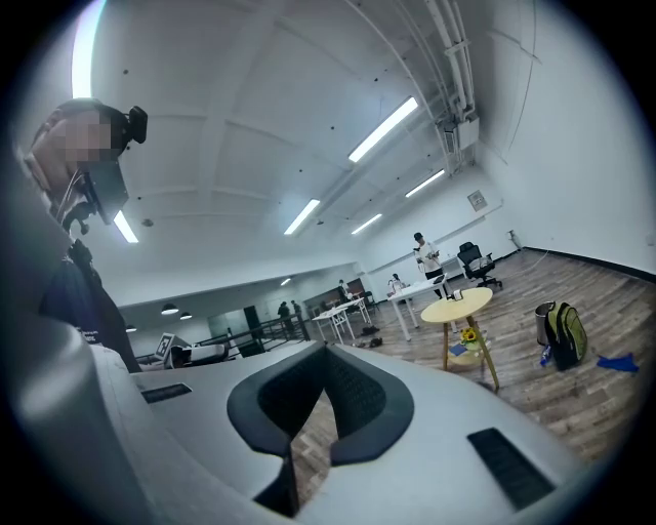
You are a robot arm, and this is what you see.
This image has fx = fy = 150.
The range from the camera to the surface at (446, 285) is 2.29 m.
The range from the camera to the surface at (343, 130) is 2.52 m.
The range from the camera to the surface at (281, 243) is 5.06 m.
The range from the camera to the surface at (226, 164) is 2.41 m.
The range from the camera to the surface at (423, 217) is 5.20 m.
